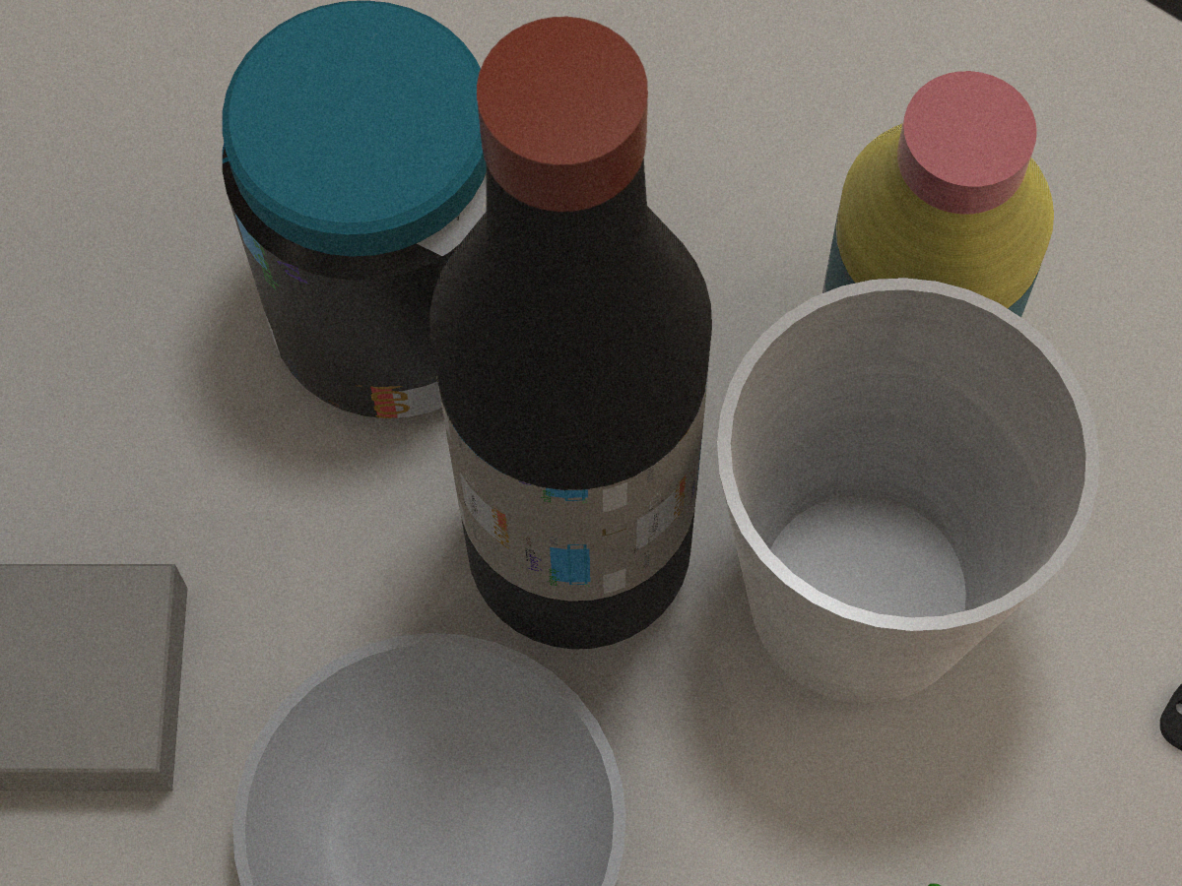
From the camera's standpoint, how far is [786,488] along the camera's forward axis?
0.595 metres

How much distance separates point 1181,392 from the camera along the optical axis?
0.631 metres

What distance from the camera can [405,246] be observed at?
1.776 ft

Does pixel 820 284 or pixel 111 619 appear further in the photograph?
pixel 820 284

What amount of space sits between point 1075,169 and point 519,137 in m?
0.301

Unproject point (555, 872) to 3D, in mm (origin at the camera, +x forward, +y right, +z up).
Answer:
(576, -9, -107)

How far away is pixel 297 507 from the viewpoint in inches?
24.43

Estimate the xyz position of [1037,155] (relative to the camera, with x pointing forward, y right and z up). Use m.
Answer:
(0.660, 0.128, 0.083)

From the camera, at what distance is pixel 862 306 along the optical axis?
1.755 ft

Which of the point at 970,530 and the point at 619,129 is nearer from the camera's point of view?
the point at 619,129

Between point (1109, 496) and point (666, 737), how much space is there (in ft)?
0.450

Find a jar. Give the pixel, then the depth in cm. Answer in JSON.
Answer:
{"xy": [355, 193], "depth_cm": 53.3}

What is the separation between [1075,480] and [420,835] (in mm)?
188

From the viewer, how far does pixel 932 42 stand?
675mm

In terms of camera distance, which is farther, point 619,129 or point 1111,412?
point 1111,412

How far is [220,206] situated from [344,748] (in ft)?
0.545

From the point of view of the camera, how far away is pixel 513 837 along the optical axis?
0.582 meters

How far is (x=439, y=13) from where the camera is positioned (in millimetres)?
680
